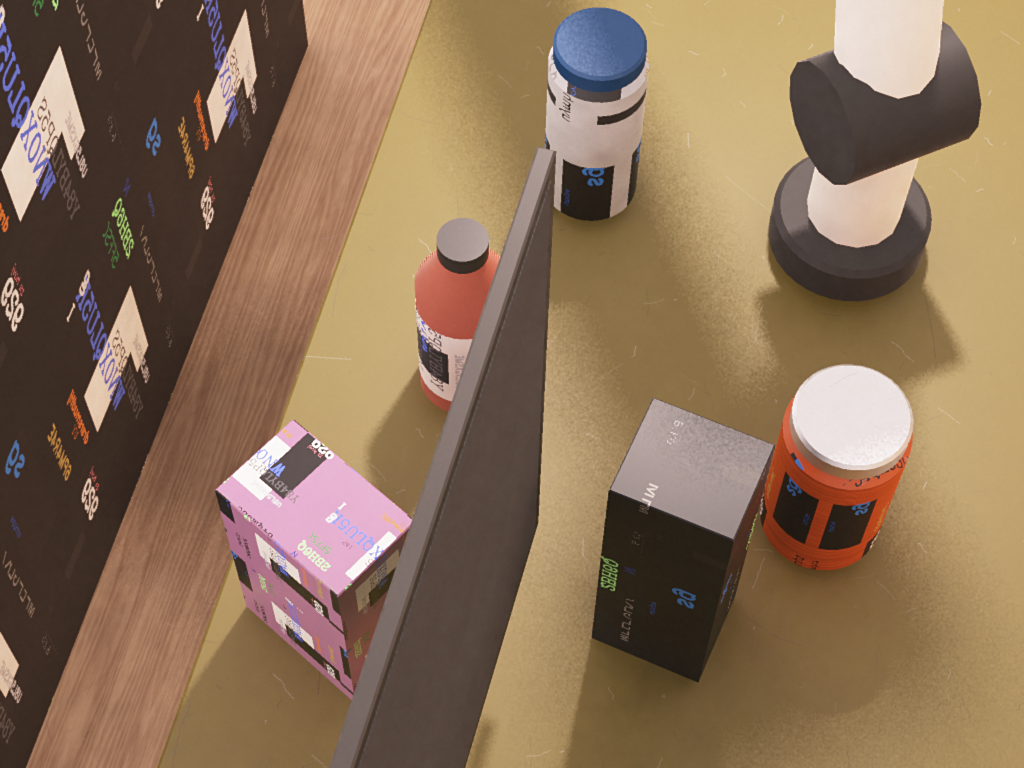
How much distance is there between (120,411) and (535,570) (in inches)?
38.09

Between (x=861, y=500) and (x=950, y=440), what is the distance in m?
0.156

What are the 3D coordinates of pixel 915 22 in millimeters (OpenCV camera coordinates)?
(226, -203, 1098)

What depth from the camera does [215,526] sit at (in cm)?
213.6

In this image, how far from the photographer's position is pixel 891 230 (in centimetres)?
125.7

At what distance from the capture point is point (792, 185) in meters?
1.280

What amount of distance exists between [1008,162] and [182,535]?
3.621 ft

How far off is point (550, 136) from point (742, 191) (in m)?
0.151

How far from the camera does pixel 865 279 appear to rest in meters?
1.250

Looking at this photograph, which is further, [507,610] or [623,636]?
[623,636]

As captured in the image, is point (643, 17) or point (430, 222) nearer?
point (430, 222)

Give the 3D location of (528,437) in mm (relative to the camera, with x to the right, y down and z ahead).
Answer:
(8, 25, 927)

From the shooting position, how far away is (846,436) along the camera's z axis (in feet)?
3.530

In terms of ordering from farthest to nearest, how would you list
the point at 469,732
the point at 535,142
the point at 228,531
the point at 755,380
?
the point at 535,142 > the point at 755,380 > the point at 228,531 > the point at 469,732

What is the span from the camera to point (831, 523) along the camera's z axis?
112.0 centimetres

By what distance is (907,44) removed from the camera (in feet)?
3.633

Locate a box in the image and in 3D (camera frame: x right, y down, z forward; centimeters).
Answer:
(313,549), at (-10.3, 8.6, 101.6)

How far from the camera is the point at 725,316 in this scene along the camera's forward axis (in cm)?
127.1
